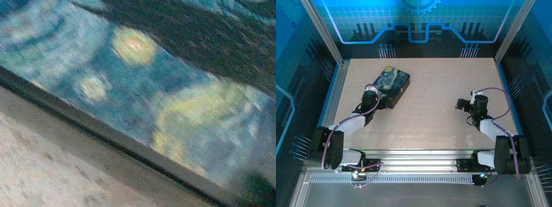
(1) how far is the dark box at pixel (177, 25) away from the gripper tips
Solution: ~58 millimeters
